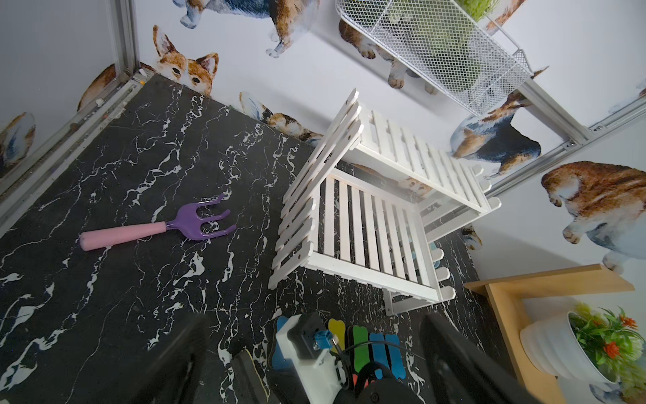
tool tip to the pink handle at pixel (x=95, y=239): 0.388 m
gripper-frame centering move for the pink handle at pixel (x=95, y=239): 0.315 m left; 0.108 m down
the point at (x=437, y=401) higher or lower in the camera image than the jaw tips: lower
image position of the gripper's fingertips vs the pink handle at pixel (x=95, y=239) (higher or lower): lower
